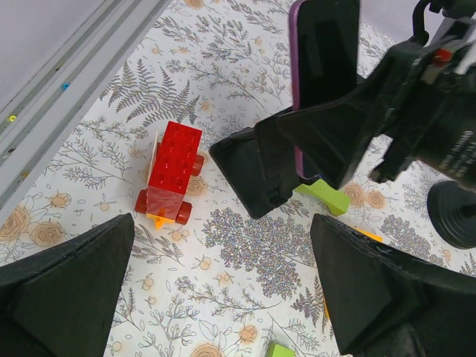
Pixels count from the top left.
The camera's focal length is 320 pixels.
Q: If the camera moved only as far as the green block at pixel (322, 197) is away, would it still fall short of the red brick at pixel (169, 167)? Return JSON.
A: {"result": "no"}
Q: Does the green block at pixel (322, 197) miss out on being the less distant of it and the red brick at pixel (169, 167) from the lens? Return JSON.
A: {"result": "yes"}
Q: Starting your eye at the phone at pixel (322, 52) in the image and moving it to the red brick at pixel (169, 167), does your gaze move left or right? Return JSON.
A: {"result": "left"}
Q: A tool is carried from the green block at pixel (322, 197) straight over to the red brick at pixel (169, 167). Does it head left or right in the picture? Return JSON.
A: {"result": "left"}
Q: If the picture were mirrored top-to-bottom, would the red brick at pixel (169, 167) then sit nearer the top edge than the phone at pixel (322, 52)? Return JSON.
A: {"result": "yes"}
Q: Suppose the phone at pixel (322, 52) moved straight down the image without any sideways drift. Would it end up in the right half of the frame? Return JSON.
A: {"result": "yes"}
